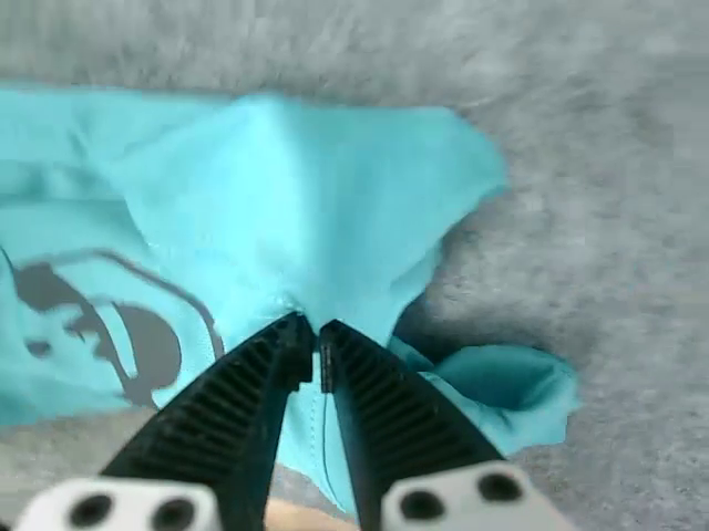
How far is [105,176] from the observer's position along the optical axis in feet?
0.586

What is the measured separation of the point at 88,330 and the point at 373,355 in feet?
0.475

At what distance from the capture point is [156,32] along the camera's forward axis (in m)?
0.165

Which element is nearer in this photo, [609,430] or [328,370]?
[328,370]

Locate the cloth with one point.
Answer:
[289, 211]

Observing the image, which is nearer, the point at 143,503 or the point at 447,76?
the point at 143,503

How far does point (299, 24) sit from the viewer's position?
16.1 centimetres

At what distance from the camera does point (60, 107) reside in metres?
0.173

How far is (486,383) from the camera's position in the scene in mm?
188

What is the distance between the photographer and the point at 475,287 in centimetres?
20.2

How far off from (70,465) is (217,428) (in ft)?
0.762

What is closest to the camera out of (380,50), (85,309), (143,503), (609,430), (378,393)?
(143,503)

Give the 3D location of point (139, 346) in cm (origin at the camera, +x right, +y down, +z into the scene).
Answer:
(-8.6, 3.6, 20.9)

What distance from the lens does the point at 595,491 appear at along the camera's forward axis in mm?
253

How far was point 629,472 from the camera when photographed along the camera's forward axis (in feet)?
0.808

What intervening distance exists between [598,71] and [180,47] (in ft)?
0.445

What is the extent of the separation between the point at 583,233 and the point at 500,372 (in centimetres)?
6.0

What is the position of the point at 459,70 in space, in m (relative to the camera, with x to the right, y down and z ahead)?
(0.036, -0.061, 0.163)
